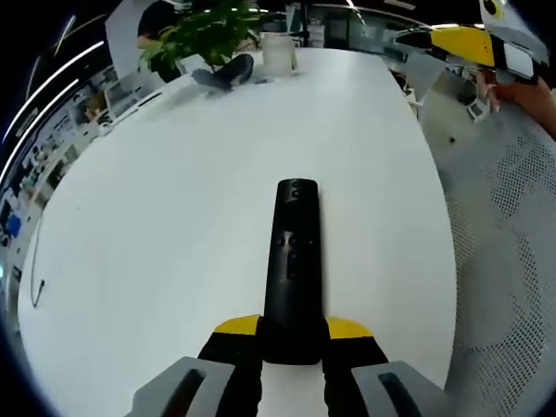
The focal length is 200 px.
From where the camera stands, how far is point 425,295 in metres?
0.11

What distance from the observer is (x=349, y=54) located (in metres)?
0.80

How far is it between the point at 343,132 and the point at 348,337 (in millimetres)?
261

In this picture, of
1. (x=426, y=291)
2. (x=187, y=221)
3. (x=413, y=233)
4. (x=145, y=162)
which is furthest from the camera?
(x=145, y=162)

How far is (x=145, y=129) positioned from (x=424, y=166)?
0.58m

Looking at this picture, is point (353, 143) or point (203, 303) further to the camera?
point (353, 143)

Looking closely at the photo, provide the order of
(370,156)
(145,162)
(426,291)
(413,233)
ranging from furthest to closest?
(145,162) > (370,156) > (413,233) > (426,291)

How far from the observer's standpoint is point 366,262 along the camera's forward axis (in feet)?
0.47

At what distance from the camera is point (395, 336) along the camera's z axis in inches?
3.98

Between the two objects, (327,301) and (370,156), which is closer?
(327,301)

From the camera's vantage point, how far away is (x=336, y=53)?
0.79 meters

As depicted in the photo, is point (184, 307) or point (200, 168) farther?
point (200, 168)

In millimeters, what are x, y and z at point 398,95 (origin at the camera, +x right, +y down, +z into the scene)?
(296, -293, 366)

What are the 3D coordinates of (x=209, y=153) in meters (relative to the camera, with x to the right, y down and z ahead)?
(-0.097, -0.078, 0.258)

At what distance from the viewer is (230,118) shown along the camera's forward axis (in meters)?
0.32

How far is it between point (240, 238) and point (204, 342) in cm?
9.5

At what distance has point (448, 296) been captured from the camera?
0.349ft

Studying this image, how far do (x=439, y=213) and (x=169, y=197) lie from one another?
311 millimetres

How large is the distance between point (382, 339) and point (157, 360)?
18.5cm

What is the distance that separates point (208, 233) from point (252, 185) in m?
0.07

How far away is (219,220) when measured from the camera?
0.18 meters

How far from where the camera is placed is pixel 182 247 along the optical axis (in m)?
0.17

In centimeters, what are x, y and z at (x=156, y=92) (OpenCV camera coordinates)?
(-60.5, -56.9, 69.4)
